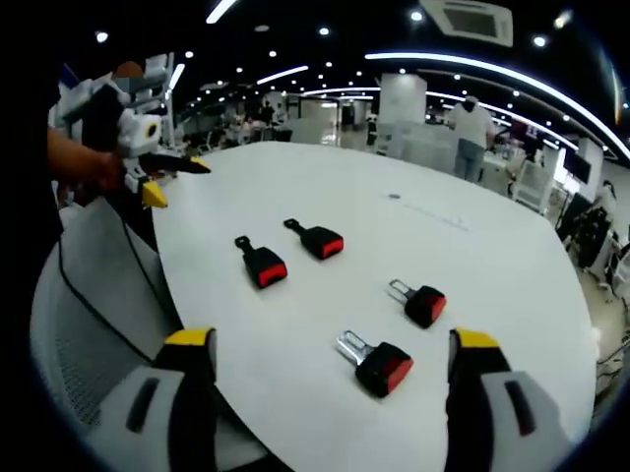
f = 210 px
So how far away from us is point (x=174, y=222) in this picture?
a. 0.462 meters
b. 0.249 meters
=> a
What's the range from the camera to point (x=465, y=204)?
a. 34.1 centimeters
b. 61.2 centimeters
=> b
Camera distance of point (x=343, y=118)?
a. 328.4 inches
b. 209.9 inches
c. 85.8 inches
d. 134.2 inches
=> b
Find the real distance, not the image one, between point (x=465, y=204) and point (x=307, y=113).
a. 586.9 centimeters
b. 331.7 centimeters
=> a
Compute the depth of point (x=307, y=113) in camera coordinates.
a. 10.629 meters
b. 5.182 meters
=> b
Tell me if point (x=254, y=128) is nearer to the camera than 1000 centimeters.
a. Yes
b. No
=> a
